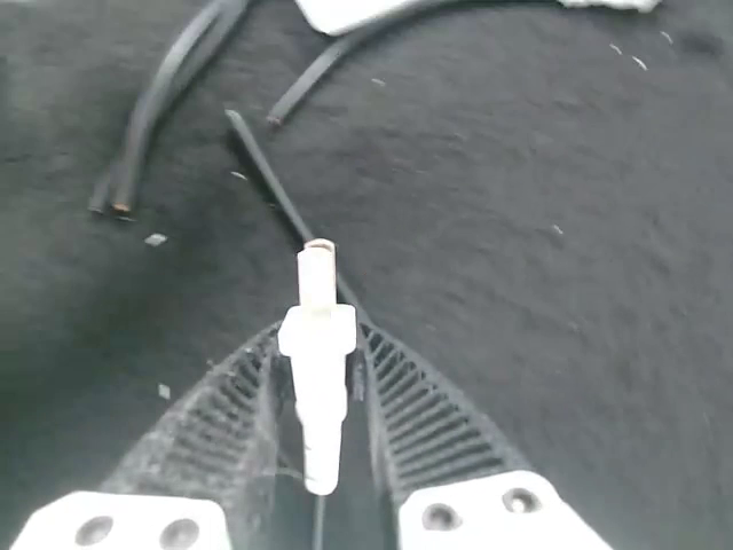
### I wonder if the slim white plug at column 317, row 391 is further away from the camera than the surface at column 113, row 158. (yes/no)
no

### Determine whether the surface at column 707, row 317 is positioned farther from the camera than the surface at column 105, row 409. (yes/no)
yes

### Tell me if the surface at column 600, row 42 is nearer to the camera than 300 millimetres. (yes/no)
yes

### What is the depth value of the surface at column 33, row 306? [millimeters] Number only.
135

